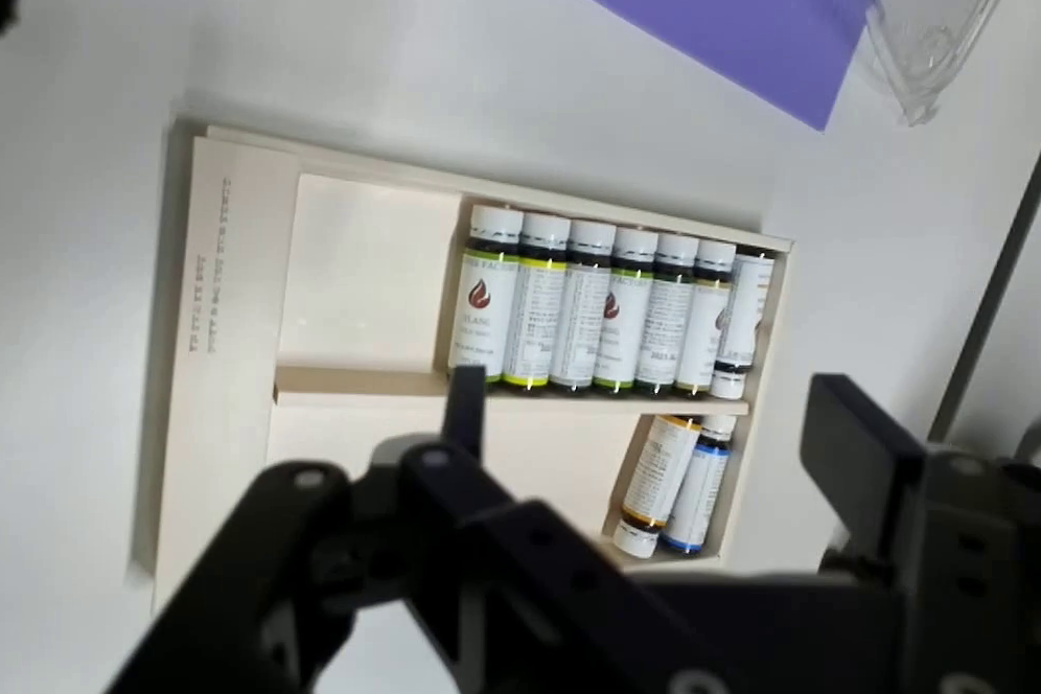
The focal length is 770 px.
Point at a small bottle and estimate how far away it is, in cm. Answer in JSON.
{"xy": [593, 235], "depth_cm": 35.2}
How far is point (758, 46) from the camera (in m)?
0.378
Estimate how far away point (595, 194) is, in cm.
36.0
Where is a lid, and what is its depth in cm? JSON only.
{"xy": [494, 222], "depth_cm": 33.4}
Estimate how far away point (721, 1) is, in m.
0.363
